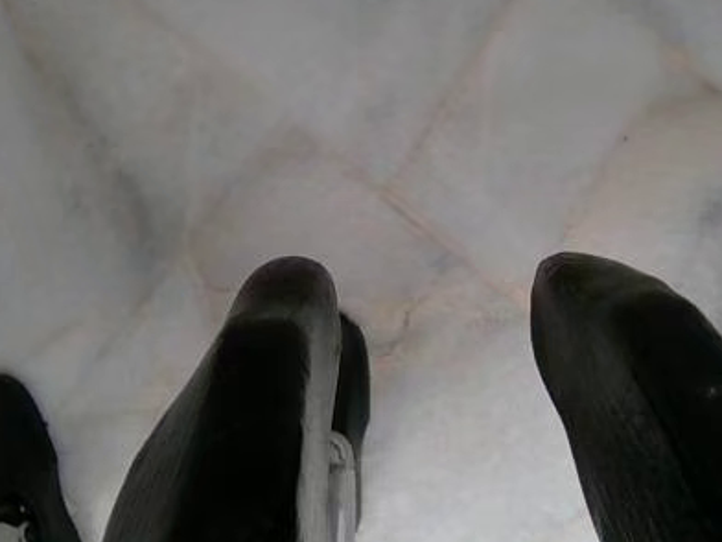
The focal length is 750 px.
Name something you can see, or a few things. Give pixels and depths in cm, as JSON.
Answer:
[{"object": "pale marble floor", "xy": [687, 72], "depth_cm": 63.0}]

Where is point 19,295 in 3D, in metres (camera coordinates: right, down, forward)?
(-0.302, 0.022, 0.657)

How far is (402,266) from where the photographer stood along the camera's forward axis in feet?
2.104

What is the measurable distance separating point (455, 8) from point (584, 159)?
0.172 m

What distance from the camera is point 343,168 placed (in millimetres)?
644

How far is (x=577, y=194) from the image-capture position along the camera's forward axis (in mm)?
634

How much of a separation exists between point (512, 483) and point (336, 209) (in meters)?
0.276

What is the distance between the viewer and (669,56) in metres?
0.630

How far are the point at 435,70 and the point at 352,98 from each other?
7.6 centimetres

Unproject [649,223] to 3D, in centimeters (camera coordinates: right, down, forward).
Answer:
(24.6, -4.0, 63.1)

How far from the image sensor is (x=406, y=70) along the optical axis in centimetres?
64.0

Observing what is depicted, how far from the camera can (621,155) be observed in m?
0.632

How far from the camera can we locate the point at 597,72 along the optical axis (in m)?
0.633

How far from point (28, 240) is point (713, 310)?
23.48 inches

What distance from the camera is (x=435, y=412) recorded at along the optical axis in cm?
63.9
